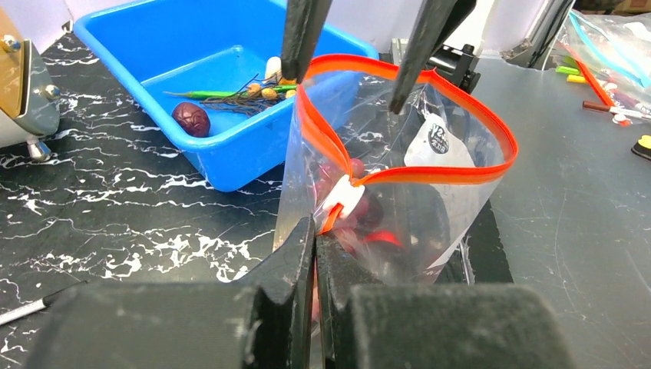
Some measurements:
- the dark red fruit @ <188, 114> depth: 48.1 cm
- sideways move to the dark red fruit @ <188, 114>: 19.1 cm left
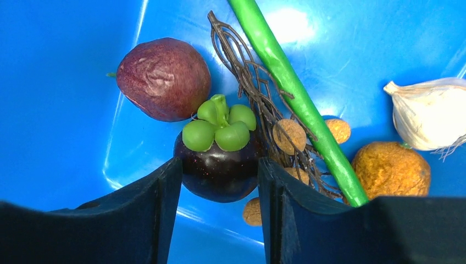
- the dark red-brown fruit @ <164, 81> depth: 14.1 cm
- sideways move to the dark red-brown fruit @ <164, 81>: 3.2 cm left
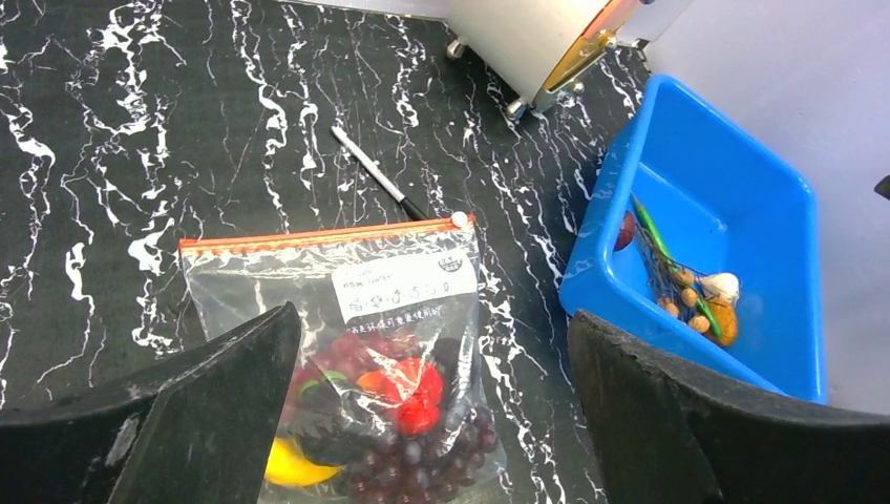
- the zipper @ <276, 242> depth: 39.4 cm
- sideways move to the zipper @ <276, 242>: 13.9 cm left
